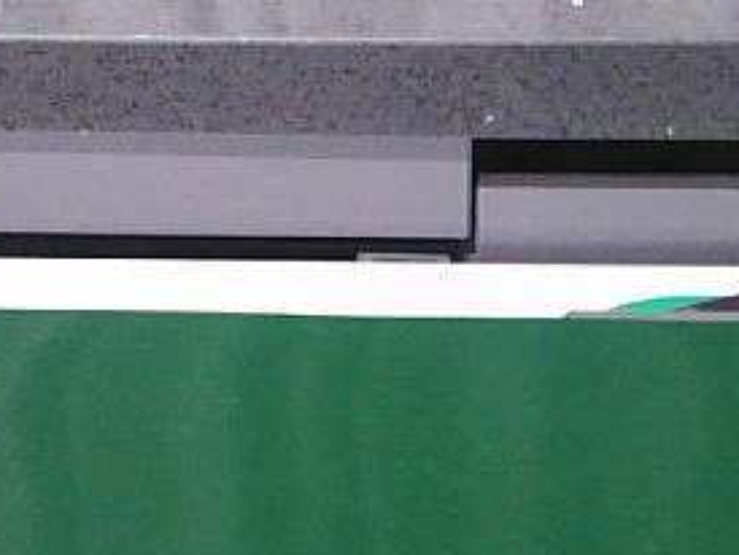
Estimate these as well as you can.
Please report how much more distance separates the camera from the spot at x=117, y=84 than from the spot at x=17, y=486. Report lengths in inches. No need to be exact. Don't use digits. nine inches
How far into the scene is the spot at x=519, y=200, counting from the camera in inches? No need to be exact. Don't use digits. twenty-two inches
Depth to the spot at x=389, y=47, please. Report lengths in inches. No need to be exact. Don't use digits. twenty inches
How far from the camera would you say the spot at x=176, y=230 is in inches? No need to be exact. Don't use digits. twenty-three inches
